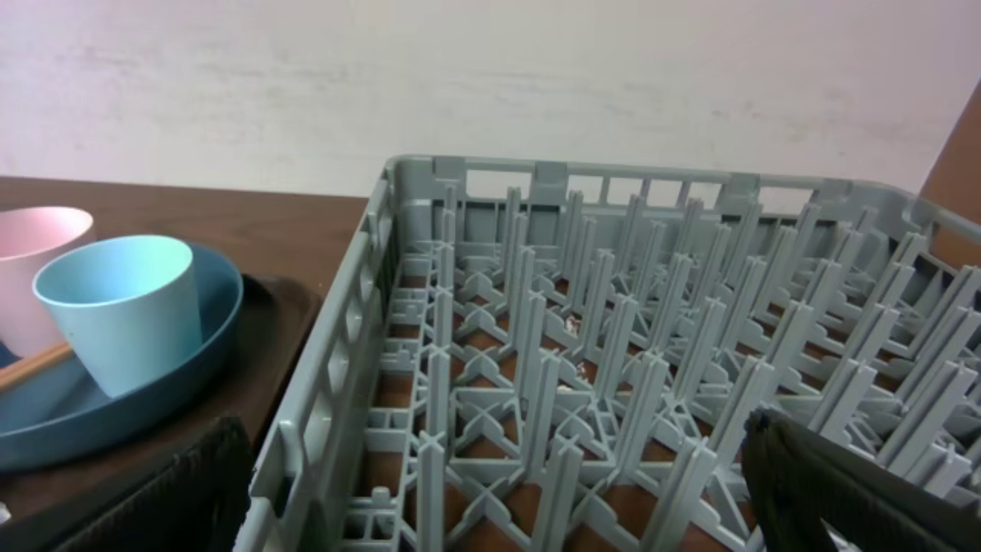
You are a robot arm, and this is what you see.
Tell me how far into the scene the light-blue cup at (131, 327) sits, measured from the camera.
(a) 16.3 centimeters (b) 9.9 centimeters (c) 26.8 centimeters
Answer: (c)
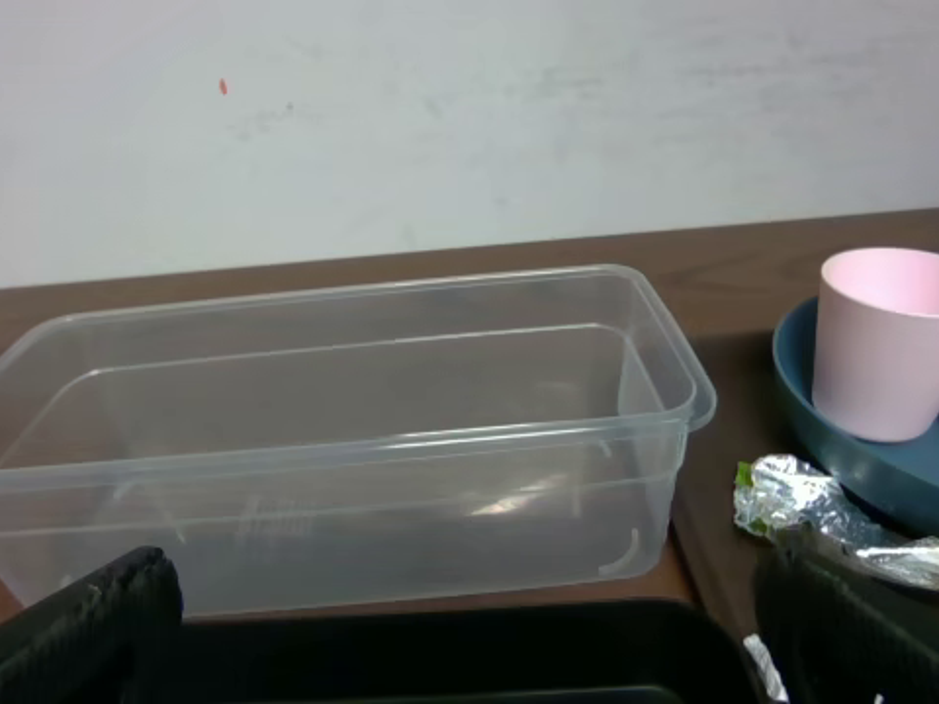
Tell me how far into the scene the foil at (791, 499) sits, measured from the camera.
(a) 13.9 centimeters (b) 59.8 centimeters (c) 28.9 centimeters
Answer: (c)
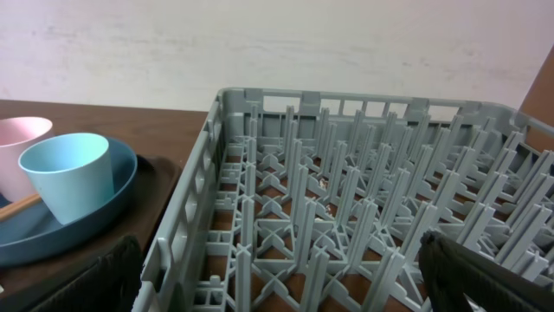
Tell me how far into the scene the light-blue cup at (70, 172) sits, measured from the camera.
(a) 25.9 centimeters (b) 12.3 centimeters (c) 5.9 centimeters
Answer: (a)
